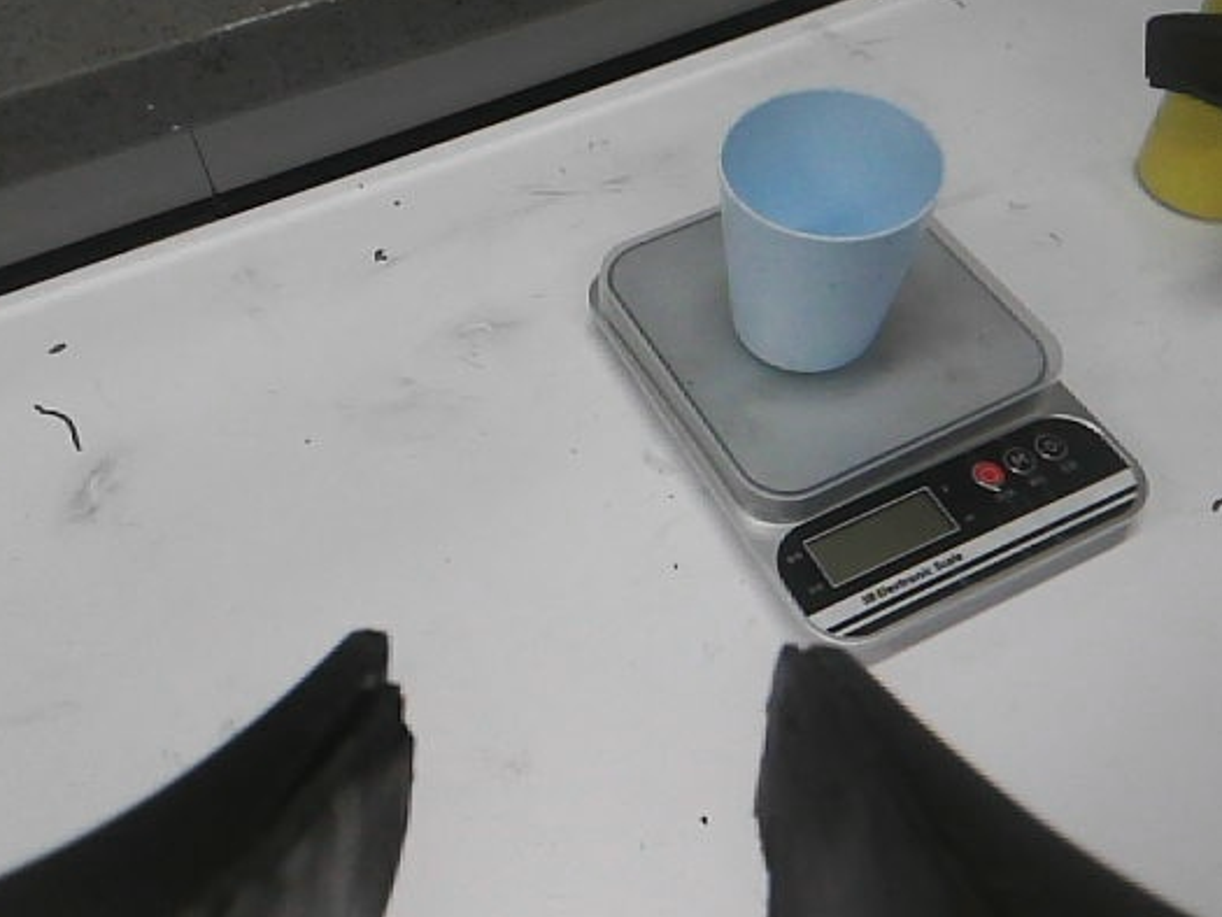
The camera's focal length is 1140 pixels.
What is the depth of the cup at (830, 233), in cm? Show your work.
True size ≈ 10.0 cm
Endpoints: (830, 89), (830, 368)
Apparent size = 368 - 89 = 279 px
Depth = focal length · true size / apparent size = 1140 · 10.0 / 279 = 40.9 cm
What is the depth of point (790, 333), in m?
0.414
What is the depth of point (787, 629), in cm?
41.7
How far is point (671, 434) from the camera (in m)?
0.470
